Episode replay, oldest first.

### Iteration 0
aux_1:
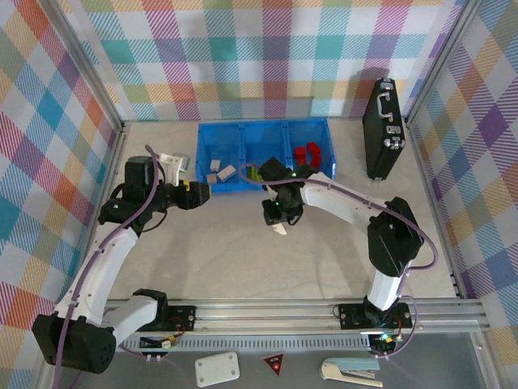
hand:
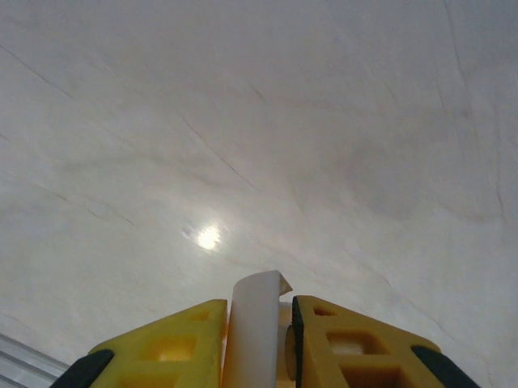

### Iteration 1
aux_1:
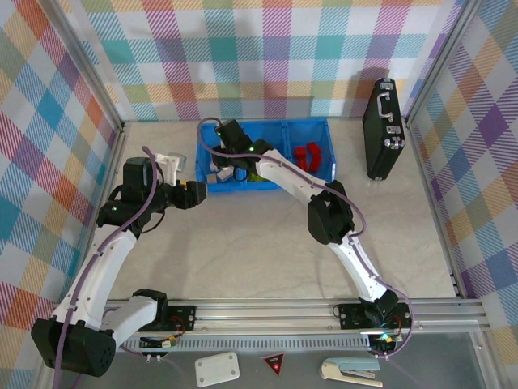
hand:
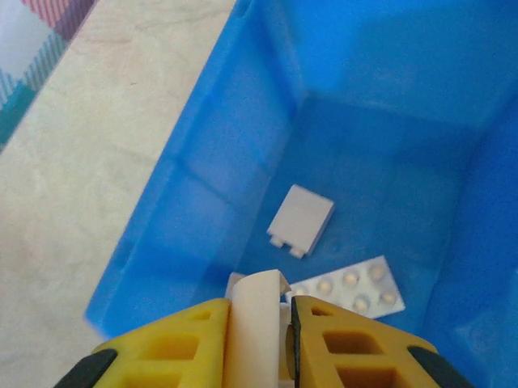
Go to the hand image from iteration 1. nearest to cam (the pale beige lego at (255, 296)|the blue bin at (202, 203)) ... The pale beige lego
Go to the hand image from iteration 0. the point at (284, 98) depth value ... 16.0 cm
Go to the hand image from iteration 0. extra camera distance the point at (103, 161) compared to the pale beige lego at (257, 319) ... 12.2 cm
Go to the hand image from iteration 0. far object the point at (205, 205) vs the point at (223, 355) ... The point at (205, 205)
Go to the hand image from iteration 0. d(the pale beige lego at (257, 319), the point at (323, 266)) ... 12.0 cm
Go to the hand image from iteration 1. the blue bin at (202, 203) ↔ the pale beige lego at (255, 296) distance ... 10.8 cm
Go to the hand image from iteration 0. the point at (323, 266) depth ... 18.5 cm
